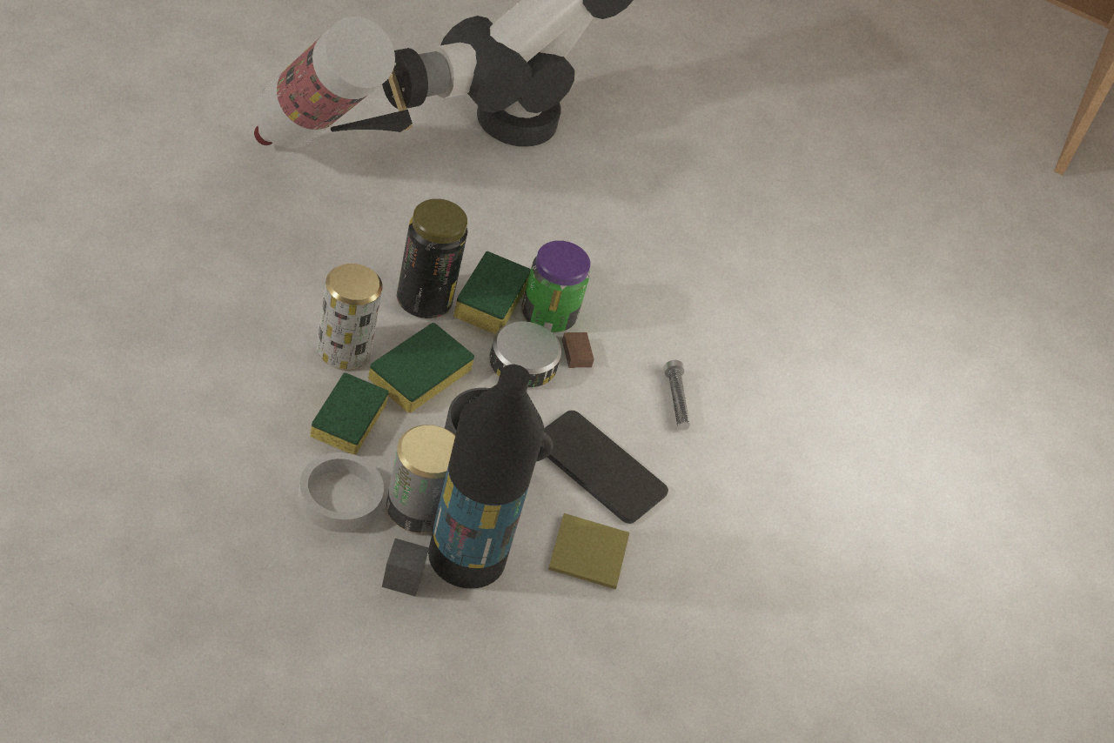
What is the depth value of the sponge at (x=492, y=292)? The estimated depth of the sponge at (x=492, y=292) from the camera is 2.2m.
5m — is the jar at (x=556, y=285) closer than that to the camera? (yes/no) yes
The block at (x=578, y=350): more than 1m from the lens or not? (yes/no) yes
